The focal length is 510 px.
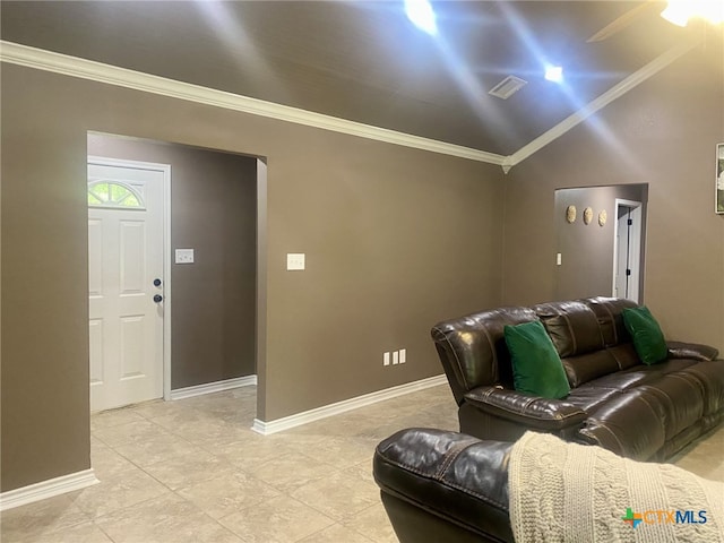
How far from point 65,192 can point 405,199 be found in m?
2.77

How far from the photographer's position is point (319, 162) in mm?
3902

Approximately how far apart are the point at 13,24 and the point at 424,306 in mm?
3691

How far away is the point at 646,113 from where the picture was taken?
15.2 ft

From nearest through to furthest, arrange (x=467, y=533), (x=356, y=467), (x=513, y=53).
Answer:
(x=467, y=533), (x=356, y=467), (x=513, y=53)

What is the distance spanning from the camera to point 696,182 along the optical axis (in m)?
4.41

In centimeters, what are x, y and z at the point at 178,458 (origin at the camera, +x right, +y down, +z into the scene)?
(-116, 118, 318)

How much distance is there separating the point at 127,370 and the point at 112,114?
7.29ft

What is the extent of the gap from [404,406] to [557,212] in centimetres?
276

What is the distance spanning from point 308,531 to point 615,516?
196 cm

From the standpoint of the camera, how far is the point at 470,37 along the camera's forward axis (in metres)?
3.53

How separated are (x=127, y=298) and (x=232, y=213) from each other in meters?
1.18

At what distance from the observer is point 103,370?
4.04 metres

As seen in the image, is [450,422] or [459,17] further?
[450,422]

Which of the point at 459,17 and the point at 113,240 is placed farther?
the point at 113,240

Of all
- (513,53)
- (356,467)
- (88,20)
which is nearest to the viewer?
(88,20)

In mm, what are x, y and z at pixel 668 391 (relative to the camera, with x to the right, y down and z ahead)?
(1806, 711, 2984)

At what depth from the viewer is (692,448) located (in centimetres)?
340

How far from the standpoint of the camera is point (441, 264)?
5.05m

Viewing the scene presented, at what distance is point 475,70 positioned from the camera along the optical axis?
157 inches

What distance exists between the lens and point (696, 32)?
13.9ft

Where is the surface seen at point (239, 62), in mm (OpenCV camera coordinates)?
(-750, -1276, 3092)

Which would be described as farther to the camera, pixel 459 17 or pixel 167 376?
pixel 167 376
